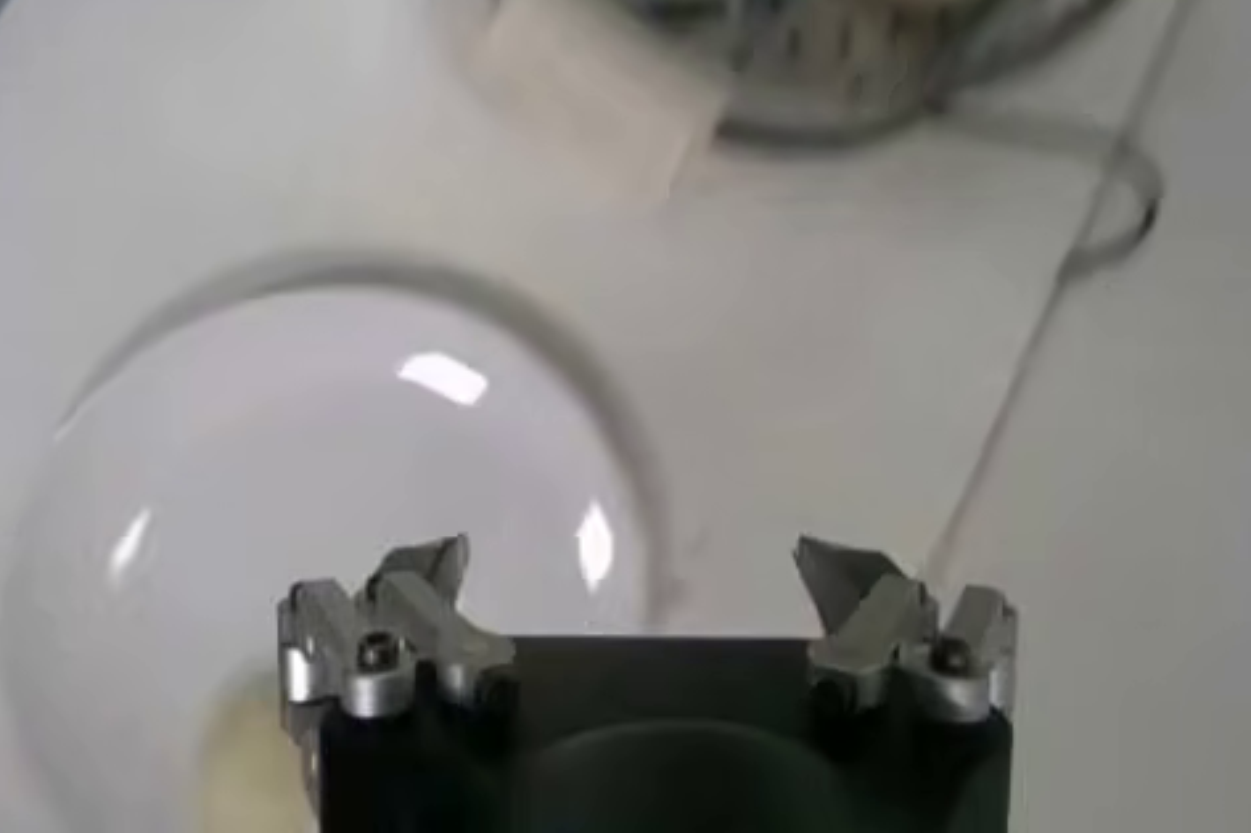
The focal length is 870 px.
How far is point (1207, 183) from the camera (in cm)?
53.4
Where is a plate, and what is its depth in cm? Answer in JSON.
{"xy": [334, 427], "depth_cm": 44.6}
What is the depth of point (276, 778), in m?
0.420
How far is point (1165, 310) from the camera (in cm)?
52.4
